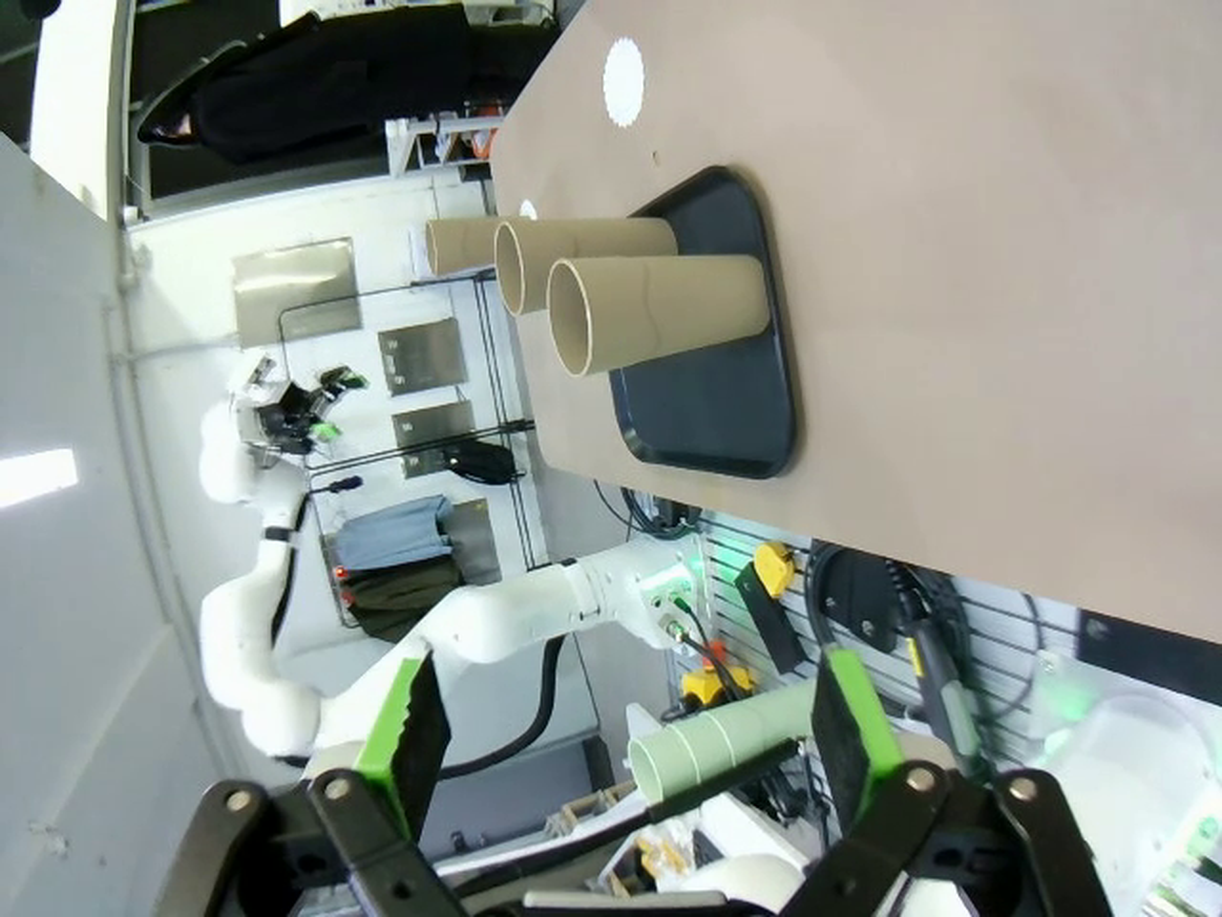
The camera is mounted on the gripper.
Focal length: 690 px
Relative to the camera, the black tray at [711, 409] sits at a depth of 64.6 cm.
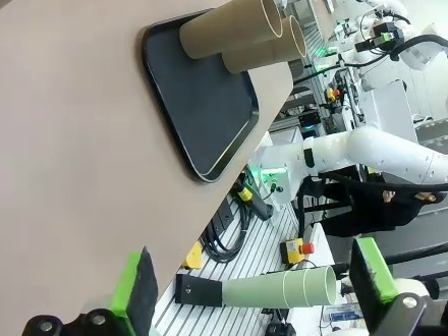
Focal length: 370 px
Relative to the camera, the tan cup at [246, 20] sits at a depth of 54.3 cm.
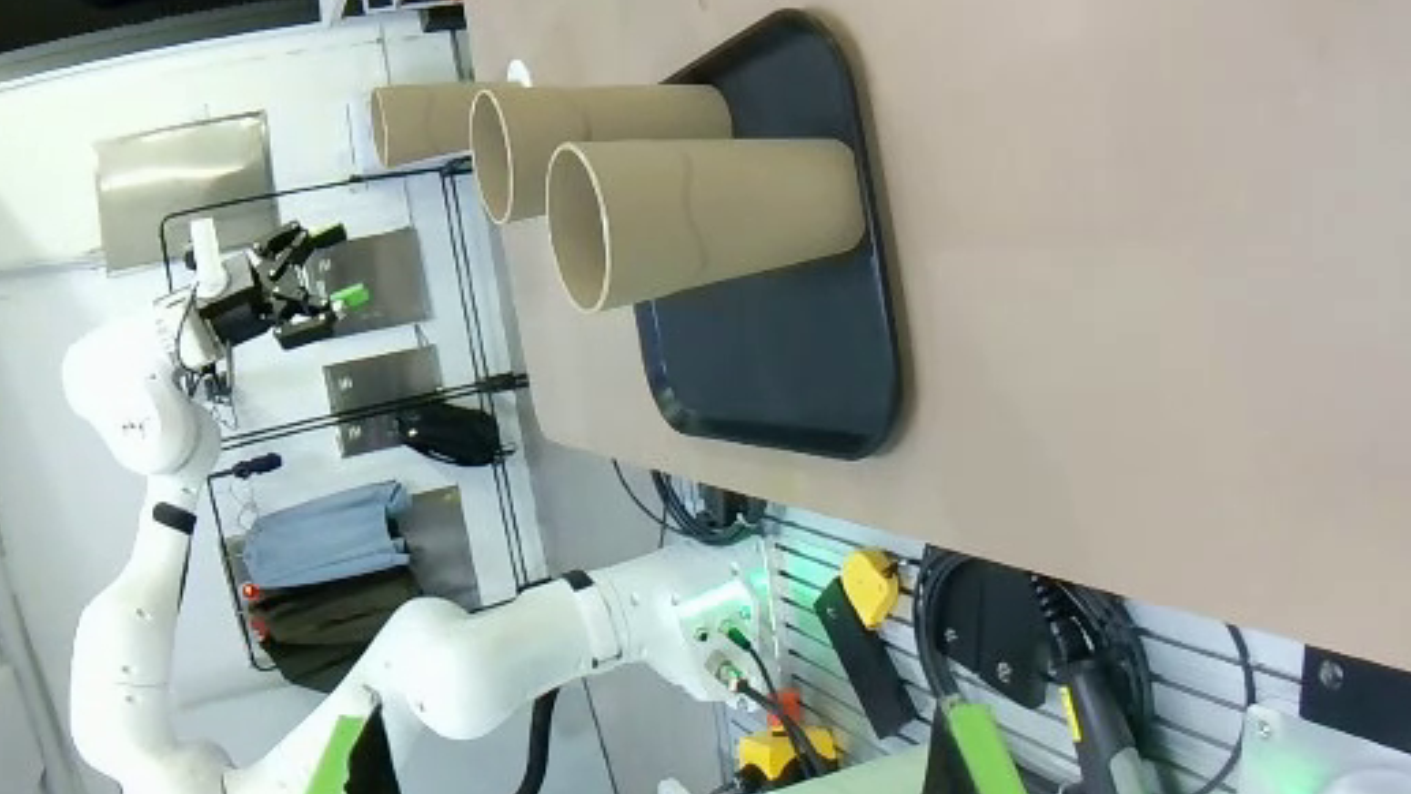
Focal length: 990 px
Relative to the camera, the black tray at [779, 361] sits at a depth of 64.7 cm.
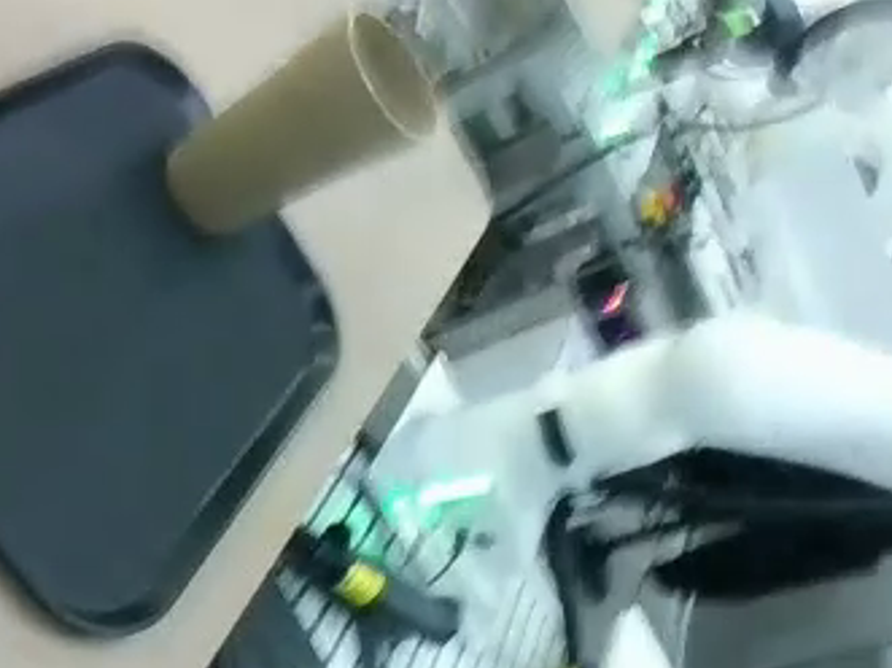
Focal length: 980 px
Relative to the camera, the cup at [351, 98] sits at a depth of 49.5 cm.
